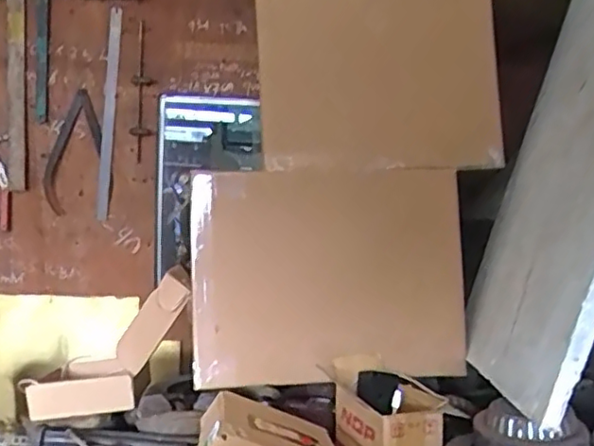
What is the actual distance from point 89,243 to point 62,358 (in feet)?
1.44

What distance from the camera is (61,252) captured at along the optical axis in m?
1.79

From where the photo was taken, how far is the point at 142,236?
5.895ft

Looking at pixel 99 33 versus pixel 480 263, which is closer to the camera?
pixel 480 263

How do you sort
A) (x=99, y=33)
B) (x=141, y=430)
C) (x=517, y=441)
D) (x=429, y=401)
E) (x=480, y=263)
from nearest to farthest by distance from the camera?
1. (x=517, y=441)
2. (x=429, y=401)
3. (x=141, y=430)
4. (x=480, y=263)
5. (x=99, y=33)

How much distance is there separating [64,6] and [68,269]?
0.72m

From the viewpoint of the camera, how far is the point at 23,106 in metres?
1.73

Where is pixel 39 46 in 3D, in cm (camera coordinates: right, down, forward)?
(-69.3, -47.4, 170.8)

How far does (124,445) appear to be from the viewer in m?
1.16

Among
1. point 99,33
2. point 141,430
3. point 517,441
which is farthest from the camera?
point 99,33

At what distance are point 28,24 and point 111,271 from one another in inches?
27.73

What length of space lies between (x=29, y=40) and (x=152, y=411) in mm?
1068

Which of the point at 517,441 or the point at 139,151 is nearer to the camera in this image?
the point at 517,441

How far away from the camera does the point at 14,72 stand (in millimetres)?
1718

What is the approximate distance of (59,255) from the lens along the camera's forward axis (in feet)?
5.89

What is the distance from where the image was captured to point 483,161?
1.27m

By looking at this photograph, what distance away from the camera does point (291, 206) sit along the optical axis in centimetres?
163.1

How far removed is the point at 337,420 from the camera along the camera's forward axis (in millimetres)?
1187

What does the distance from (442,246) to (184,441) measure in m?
0.61

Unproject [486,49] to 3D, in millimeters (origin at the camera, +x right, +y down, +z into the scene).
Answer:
(334, -306, 1120)

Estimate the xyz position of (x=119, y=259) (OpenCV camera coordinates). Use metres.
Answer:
(-0.504, 0.103, 1.804)

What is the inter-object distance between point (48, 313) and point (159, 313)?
2.602 feet

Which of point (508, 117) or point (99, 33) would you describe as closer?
point (508, 117)
